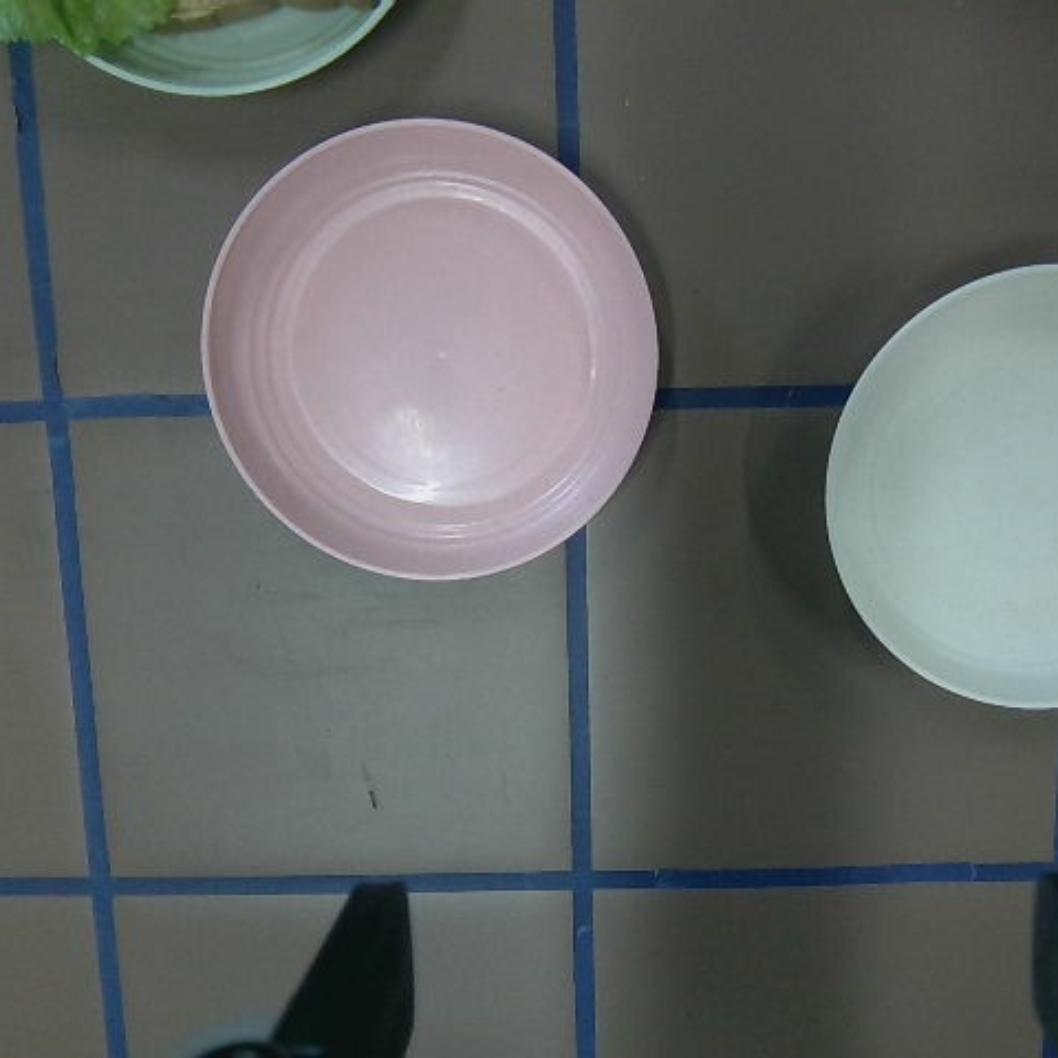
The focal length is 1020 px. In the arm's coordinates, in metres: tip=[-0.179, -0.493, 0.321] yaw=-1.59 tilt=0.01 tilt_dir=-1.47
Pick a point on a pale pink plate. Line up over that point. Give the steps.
Pale pink plate: at (433, 347)
Spot straight below the gripper: (660, 574)
Error right in the picture ≈ -0.103 m
Error up in the picture ≈ 0.110 m
Picture right, in the arm's axes = (cos(yaw), sin(yaw)) = (cos(-1.59), sin(-1.59)) = (-0.019, -1.000)
Picture up, in the arm's axes = (-sin(yaw), cos(yaw)) = (1.000, -0.019)
Move = error right × picture right + error up × picture up = -0.103 × (-0.019, -1.000) + 0.110 × (1.000, -0.019) = (0.112, 0.101) m
New position = tip + move = (-0.179, -0.493) + (0.112, 0.101) = (-0.067, -0.392) m
Distance to move = √(0.112² + 0.101²) = 0.151 m
Lined up before moving (within 0.02 m)? 0.151 ≥ 0.02, so no
